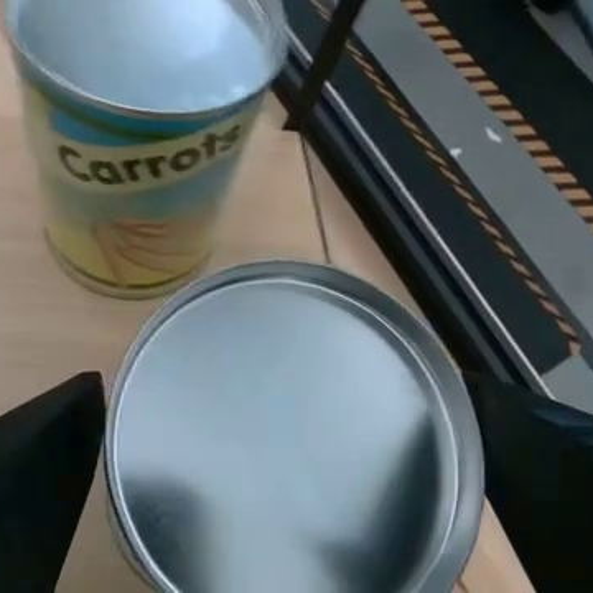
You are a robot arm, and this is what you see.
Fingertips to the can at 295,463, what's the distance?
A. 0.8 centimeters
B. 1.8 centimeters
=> B
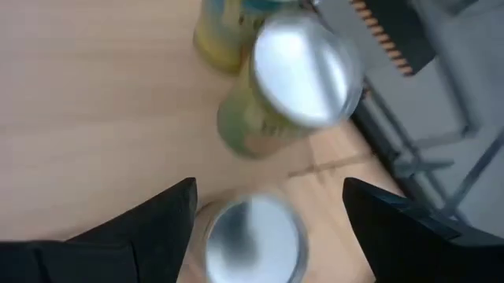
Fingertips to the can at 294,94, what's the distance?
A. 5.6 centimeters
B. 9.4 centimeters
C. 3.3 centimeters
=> A
